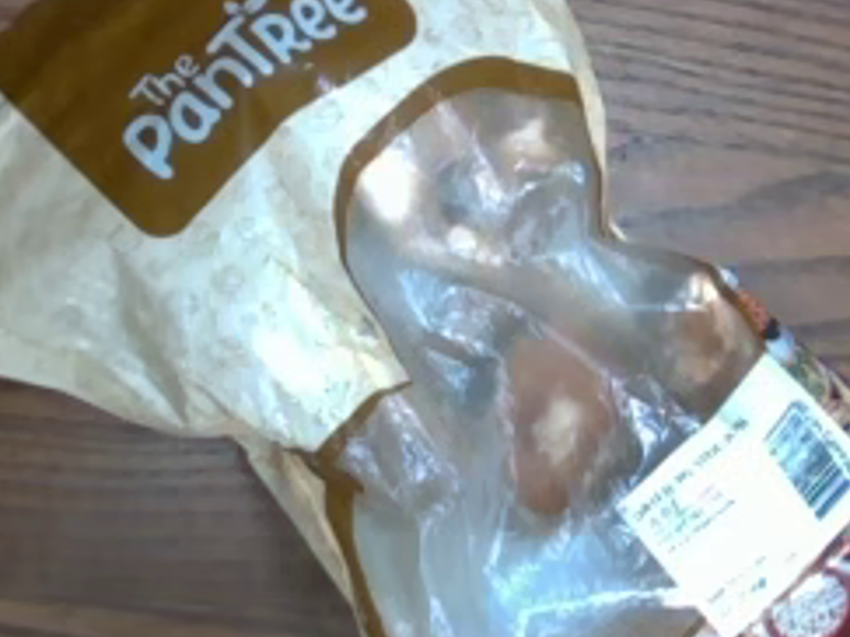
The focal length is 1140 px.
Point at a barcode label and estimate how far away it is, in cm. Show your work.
Location: (760, 484)
Endpoints: (673, 578), (830, 417)
Span in pixels = sqrt((830 - 673)**2 + (578 - 417)**2) = 225 px
Actual span ~ 4.7 cm
Distance from the camera = focal length * actual span / span in pixels = 1140 * 4.7 / 225 = 23.8 cm
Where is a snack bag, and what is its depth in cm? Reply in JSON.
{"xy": [299, 225], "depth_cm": 20.6}
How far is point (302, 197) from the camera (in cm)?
20.7
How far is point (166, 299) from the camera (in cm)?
20.3
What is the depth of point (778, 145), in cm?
27.0
